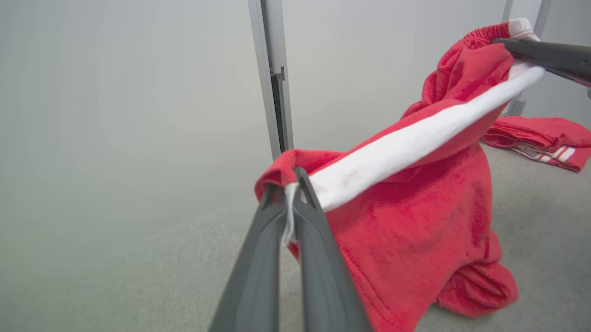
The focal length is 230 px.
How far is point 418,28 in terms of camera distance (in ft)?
2.336

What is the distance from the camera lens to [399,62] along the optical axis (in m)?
0.736

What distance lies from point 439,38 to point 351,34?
0.392 metres

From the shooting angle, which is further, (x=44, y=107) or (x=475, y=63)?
(x=44, y=107)

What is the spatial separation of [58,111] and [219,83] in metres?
0.310

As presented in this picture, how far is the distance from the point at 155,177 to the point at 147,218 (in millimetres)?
119

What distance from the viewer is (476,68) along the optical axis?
0.593 ft

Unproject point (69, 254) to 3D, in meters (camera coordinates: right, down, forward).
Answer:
(-0.540, 0.231, 0.516)

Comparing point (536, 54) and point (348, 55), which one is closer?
point (536, 54)

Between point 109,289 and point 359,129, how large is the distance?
2.414 ft

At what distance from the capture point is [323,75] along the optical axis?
63.4cm

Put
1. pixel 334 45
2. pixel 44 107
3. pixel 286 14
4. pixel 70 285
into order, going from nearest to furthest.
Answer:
pixel 70 285, pixel 44 107, pixel 286 14, pixel 334 45

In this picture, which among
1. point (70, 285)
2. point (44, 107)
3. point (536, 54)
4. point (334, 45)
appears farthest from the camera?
point (334, 45)

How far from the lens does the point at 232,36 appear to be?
0.492 metres

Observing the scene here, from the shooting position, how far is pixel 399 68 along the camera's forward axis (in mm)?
746

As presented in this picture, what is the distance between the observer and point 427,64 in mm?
794

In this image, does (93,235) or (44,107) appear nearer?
(44,107)

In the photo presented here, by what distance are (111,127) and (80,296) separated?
0.348 meters

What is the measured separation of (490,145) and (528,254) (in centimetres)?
27.3

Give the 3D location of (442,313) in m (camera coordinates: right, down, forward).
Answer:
(0.126, 0.131, 0.183)

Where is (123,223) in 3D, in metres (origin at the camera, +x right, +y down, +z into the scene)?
(-0.420, 0.159, 0.548)

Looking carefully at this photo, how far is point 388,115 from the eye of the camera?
81.2 cm

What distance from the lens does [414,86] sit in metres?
0.813
